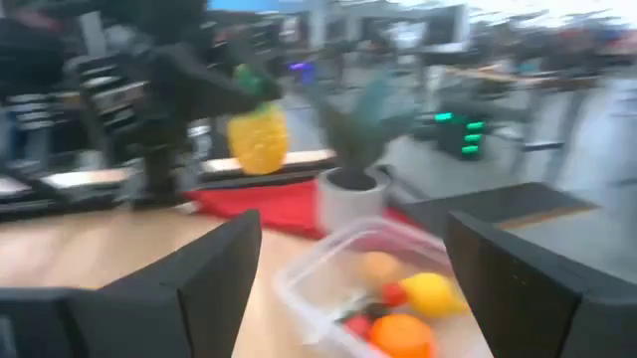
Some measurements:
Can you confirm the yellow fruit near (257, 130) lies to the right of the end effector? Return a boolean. False
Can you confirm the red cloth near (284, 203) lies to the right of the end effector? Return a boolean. False
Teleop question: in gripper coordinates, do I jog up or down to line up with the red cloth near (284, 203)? down
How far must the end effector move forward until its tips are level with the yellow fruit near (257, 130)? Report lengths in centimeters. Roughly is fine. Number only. 14
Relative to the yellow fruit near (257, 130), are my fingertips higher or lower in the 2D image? Lower
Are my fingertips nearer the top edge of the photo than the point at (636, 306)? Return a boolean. True
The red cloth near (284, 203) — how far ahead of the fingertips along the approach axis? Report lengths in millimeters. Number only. 398
